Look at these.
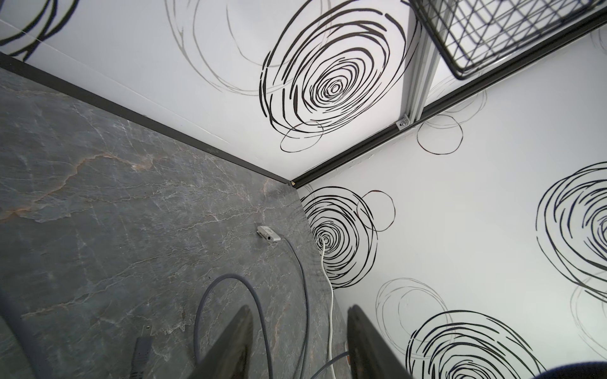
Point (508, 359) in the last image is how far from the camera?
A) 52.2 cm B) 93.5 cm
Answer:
A
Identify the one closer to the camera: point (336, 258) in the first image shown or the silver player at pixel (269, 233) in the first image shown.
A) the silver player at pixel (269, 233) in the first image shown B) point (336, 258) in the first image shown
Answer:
A
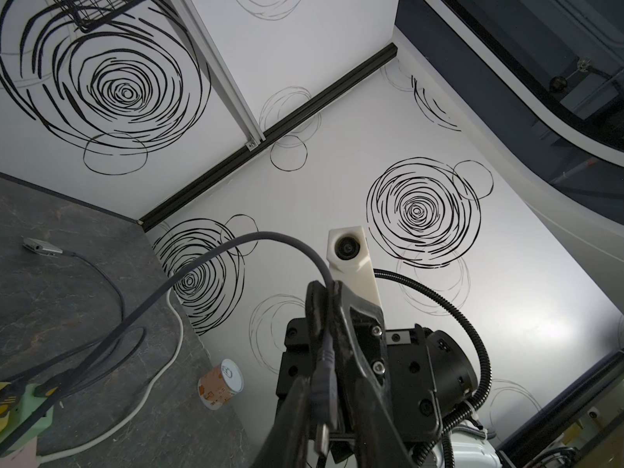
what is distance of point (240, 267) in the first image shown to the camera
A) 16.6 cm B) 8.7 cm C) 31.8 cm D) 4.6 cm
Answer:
C
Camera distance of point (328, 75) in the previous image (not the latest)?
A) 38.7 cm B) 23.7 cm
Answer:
A
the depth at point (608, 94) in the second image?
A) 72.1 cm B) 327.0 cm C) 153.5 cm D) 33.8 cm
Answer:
C
